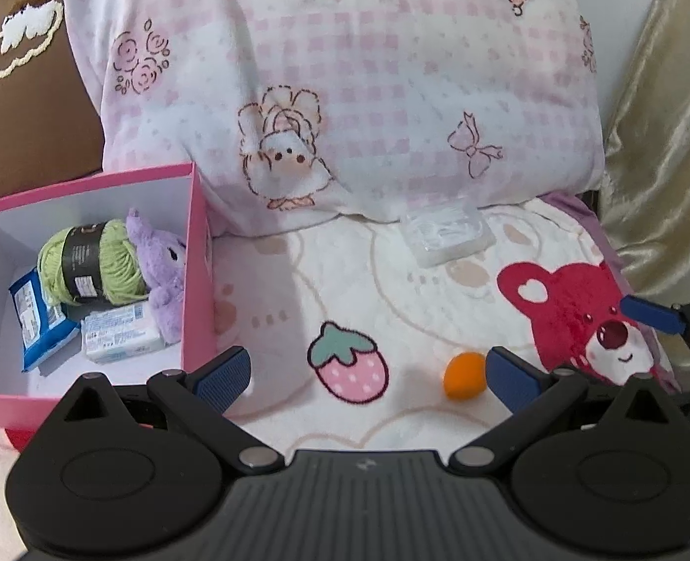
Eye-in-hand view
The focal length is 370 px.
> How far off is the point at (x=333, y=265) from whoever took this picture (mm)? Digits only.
371
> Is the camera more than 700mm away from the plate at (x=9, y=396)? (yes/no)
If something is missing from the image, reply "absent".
absent
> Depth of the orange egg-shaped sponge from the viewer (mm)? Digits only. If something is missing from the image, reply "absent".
290
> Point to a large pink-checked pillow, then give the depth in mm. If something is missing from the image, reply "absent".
(x=350, y=83), 332mm
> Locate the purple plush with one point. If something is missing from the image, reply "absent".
(x=163, y=275)
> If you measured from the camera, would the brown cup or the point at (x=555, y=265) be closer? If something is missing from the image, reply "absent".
absent
